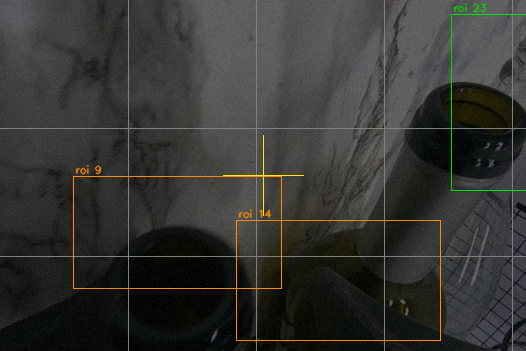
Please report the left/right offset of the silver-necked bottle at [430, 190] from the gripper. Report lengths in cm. right by 6.2 cm
